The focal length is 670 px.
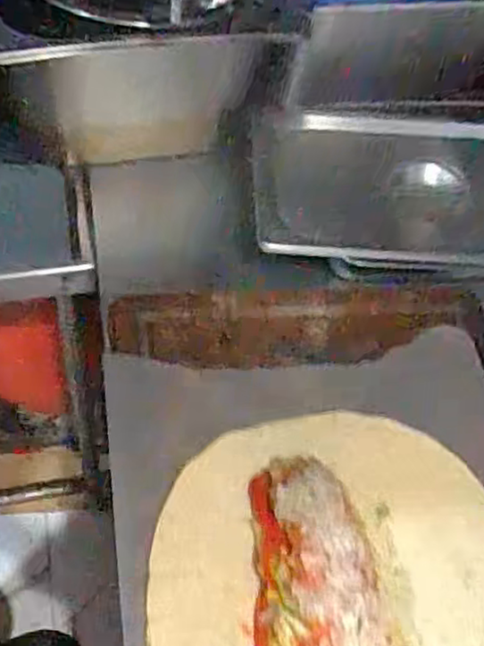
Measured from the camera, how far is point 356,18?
0.645 meters

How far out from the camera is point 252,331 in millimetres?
531

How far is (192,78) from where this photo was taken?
0.581 m

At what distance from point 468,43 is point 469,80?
0.136ft

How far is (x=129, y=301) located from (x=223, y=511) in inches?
7.36

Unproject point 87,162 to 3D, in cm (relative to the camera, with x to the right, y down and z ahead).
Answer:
(-15.0, -14.9, 65.0)

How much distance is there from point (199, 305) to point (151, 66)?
19.2 centimetres

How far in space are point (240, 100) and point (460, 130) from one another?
0.714 feet

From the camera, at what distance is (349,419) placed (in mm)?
501

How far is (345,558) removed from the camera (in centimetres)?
39.3

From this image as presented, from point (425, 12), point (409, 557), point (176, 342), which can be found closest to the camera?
point (409, 557)

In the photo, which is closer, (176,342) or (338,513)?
(338,513)

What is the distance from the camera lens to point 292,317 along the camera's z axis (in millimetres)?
549

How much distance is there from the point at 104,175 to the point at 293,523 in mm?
413

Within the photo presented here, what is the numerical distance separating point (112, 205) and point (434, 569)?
1.494ft

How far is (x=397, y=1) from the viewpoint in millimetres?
654

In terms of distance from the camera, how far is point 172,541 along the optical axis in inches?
16.81

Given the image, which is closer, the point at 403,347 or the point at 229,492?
the point at 229,492

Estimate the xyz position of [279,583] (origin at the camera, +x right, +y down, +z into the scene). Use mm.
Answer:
(23, 164, 405)

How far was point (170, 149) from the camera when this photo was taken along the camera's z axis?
661 millimetres

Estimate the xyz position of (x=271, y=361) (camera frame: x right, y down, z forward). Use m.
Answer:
(0.020, 0.033, 0.524)

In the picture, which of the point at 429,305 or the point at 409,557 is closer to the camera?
the point at 409,557

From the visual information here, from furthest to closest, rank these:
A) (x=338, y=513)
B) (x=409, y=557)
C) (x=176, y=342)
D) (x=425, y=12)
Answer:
(x=425, y=12) > (x=176, y=342) > (x=409, y=557) > (x=338, y=513)
